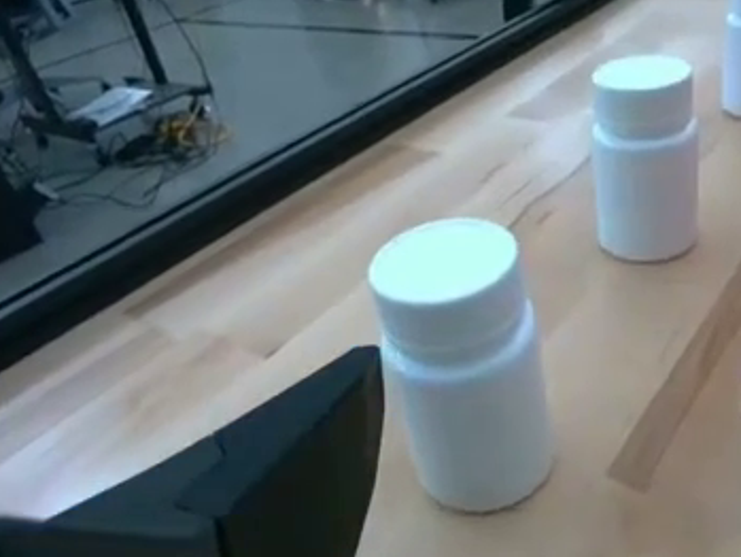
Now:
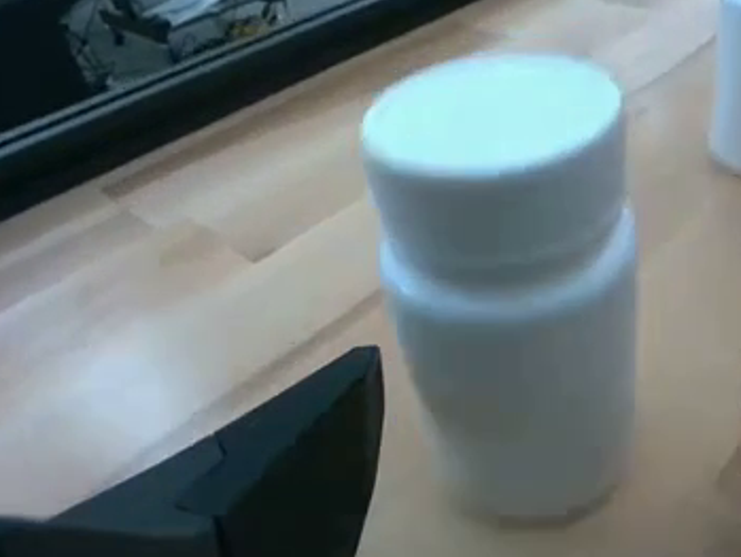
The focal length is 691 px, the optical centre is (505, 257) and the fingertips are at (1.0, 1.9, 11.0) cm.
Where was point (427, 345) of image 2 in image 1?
[416, 399]
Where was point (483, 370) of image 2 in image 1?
[451, 411]
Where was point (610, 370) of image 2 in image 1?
[528, 405]
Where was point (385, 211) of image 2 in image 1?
[385, 323]
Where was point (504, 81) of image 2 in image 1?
[448, 240]
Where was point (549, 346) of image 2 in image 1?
[488, 395]
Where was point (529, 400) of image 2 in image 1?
[480, 427]
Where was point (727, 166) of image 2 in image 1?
[611, 253]
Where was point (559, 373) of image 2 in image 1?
[497, 409]
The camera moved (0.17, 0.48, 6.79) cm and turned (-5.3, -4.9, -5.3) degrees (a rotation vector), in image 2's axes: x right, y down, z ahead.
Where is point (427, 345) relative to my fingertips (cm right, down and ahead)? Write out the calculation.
In image 1: (416, 399)
Lens distortion: small
Without the rotation = (416, 399) rotated by (5.3, 4.9, 5.3) degrees = (467, 327)
Disparity in x = 467 − 427 = 40 px
Pixels from centre = 467 − 505 = -38 px
Depth = (focal length × move right − pixels from centre × move ahead) ÷ disparity = (691 × 0.17 − (-38) × 6.79) ÷ 40 = (117.47 − (-258.02)) ÷ 40 = 375.49 ÷ 40 = 9.4 cm
Right of the camera = (x − centre x) × depth ÷ focal length = (427 − 505) × 9.4 ÷ 691 = -1.1 cm
Down from the camera = (y − centre y) × depth ÷ focal length = (345 − 257) × 9.4 ÷ 691 = 1.2 cm
Offset = (right, down, depth) − fingertips = (-1.1, 1.2, 9.4) − (1.0, 1.9, 11.0) = (-2.1, -0.7, -1.6) cm
Is that point where the fingertips would close? maybe
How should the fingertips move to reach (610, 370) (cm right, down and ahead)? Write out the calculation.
In image 1: (528, 405)
Lens distortion: small
Without the rotation = (528, 405) rotated by (5.3, 4.9, 5.3) degrees = (576, 344)
Disparity in x = 576 − 610 = -34 px
Pixels from centre = 576 − 505 = 71 px
Depth = (focal length × move right − pixels from centre × move ahead) ÷ disparity = (691 × 0.17 − 71 × 6.79) ÷ (-34) = (117.47 − 482.09) ÷ (-34) = -364.62 ÷ (-34) = 10.7 cm
Right of the camera = (x − centre x) × depth ÷ focal length = (610 − 505) × 10.7 ÷ 691 = 1.6 cm
Down from the camera = (y − centre y) × depth ÷ focal length = (370 − 257) × 10.7 ÷ 691 = 1.7 cm
Offset = (right, down, depth) − fingertips = (1.6, 1.7, 10.7) − (1.0, 1.9, 11.0) = (0.6, -0.2, -0.3) cm
Is that point where the fingertips would close? yes
